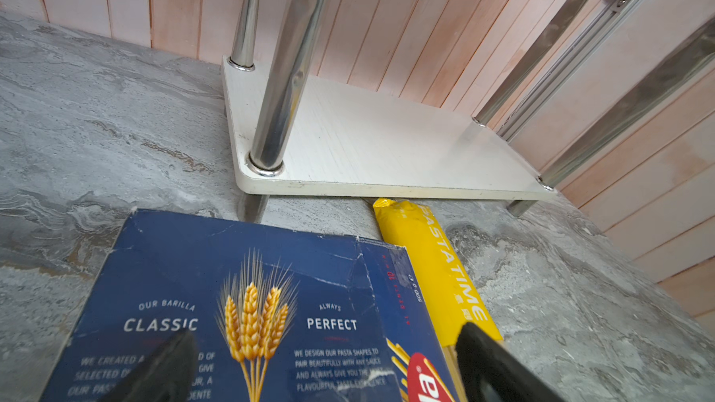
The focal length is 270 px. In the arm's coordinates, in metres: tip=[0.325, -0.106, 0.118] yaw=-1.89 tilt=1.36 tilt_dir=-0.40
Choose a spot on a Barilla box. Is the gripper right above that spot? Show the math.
Barilla box: pixel (262, 292)
Going straight down, the gripper lands at: (299, 370)
Offset right in the picture ≈ -0.022 m
Offset up in the picture ≈ 0.031 m
Picture right, in the arm's axes = (cos(yaw), sin(yaw)) = (cos(-1.89), sin(-1.89)) = (-0.314, -0.949)
Picture up, in the arm's axes = (-sin(yaw), cos(yaw)) = (0.949, -0.314)
Move = offset right · picture right + offset up · picture up = -0.022 · (-0.314, -0.949) + 0.031 · (0.949, -0.314) = (0.036, 0.011) m
Target = tip + move = (0.325, -0.106) + (0.036, 0.011) = (0.361, -0.095) m
Distance to move = √(0.036² + 0.011²) = 0.038 m
Lined up (within 0.02 m)? 0.038 ≥ 0.02, so no
